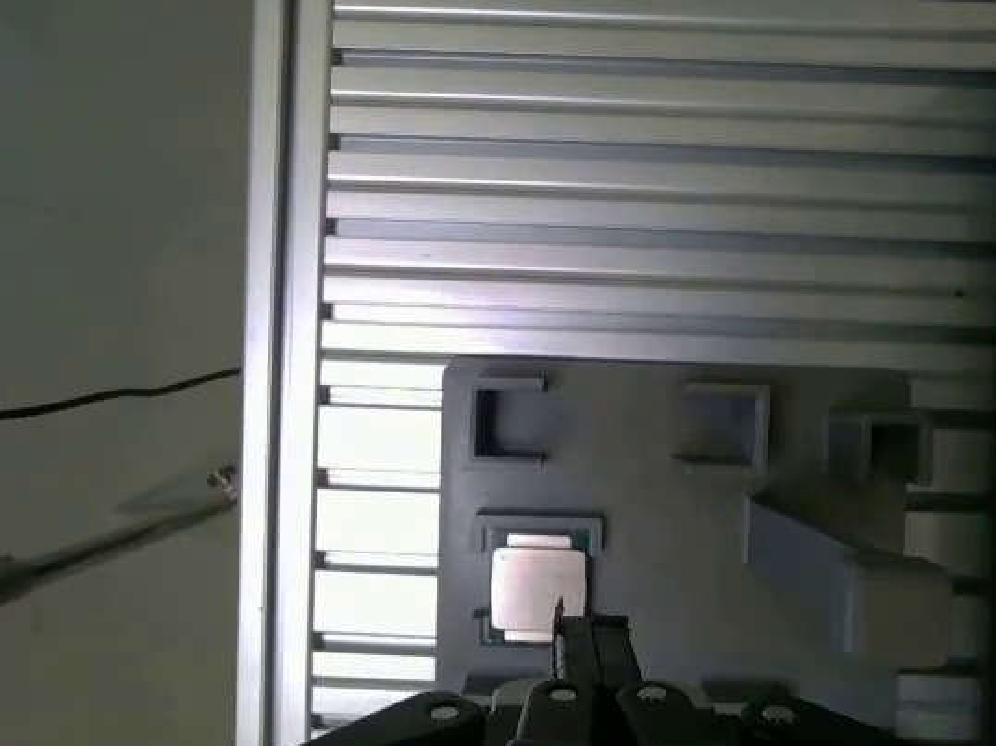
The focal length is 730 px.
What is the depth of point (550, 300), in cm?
34.5
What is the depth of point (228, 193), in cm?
117.3
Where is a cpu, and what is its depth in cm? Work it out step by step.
Position in the image: (539, 587)
Edges: (489, 593), (587, 598)
Size in the image = √((587 − 489)² + (598 − 593)²) = 98 px
Real size ≈ 4.4 cm
Distance = focal length × real size ÷ size in the image = 730 × 4.4 ÷ 98 = 32.8 cm
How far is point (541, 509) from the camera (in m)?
0.341
